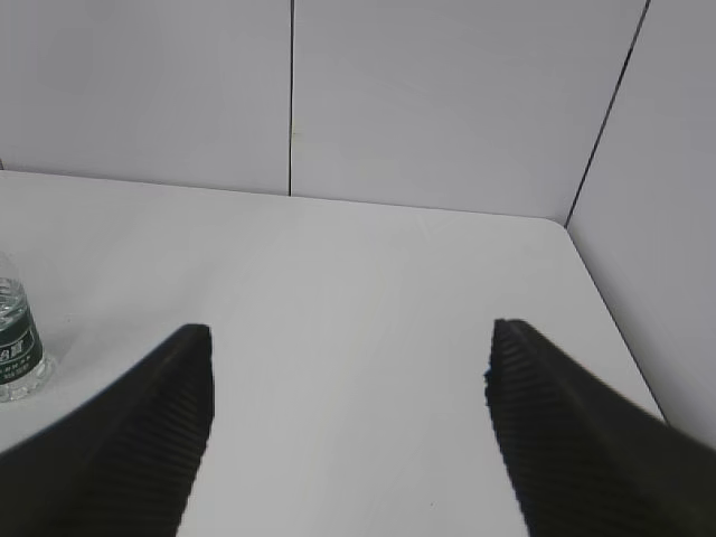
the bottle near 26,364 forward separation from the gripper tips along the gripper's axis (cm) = 26
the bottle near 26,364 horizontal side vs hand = left
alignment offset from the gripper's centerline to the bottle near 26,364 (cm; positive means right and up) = -25, -19
